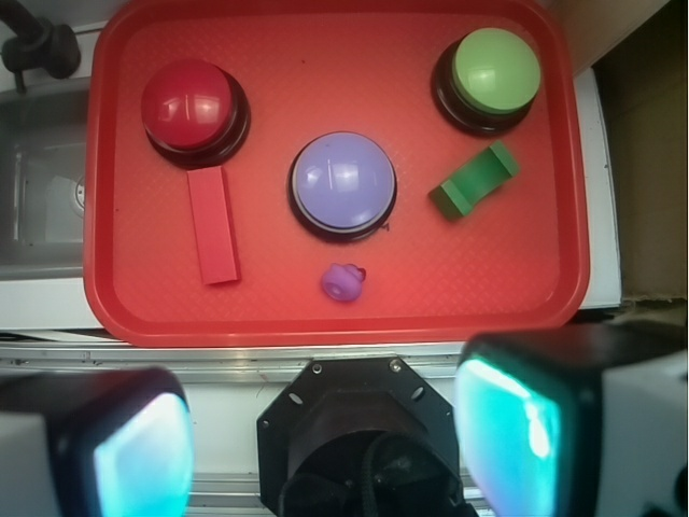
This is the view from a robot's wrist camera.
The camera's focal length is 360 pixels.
- depth of the tray at (495,292)
Report lengths in m. Digits only.
= 0.311
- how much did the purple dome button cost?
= can't tell from a photo
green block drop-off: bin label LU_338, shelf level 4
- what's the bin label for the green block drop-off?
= LU_338
- Estimate the real-world distance between the surface at (317,110) and the tray at (495,292). Report lengths in m. Digits only.
= 0.228
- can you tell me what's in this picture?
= a red tray beside a sink holds three dome buttons in red, purple and light green, along with a red block, a curved green block and a small purple toy, with gripper parts along the bottom edge.
- What distance separates the red button at (191,105) from the camera (m)? Digits only.
= 0.275
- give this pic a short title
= colorful buttons and blocks on a tray
